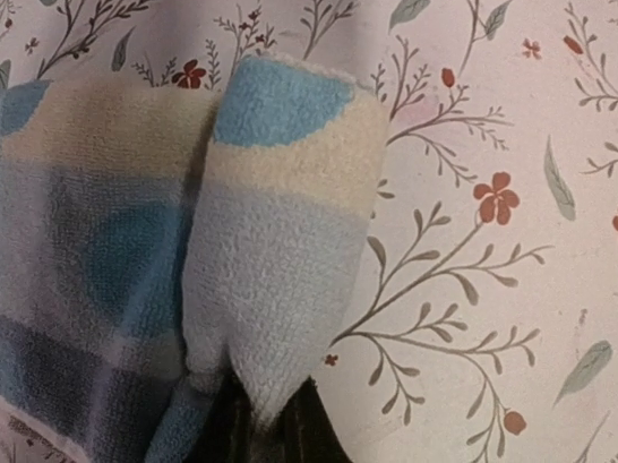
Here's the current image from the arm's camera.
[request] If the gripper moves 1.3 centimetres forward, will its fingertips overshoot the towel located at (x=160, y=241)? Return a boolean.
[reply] false
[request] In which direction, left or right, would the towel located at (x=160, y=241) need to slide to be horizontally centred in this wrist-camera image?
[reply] right
